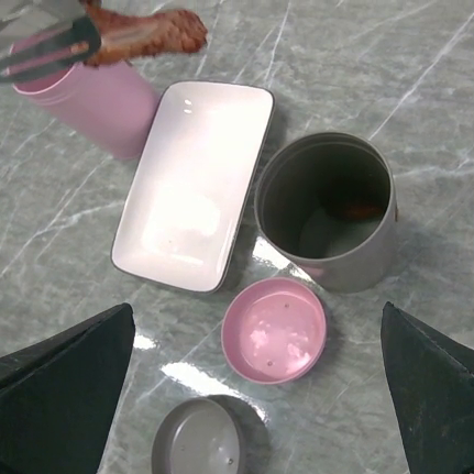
How far in front of the end effector tip, along its axis, is the pink cup at (106, 103) (inches)?

14.2 inches

Where is the white plate at (179, 222) left-right relative to the gripper fingers, and how far (inches)?

left by 4.2 inches

Teleop check — nudging the hand 1 inch forward, would it still be short of the grey lid at (199, 444)?

yes

how far left or right do the fingers have to go to be in line with the grey lid at (199, 444)
Use inches.

left by 2.8 inches

If you want to line up with the pink cup at (106, 103), is it a left or a right move?

left

Is the pink lid at (275, 329) inside 9 inches of the manipulator's finger tips?

no

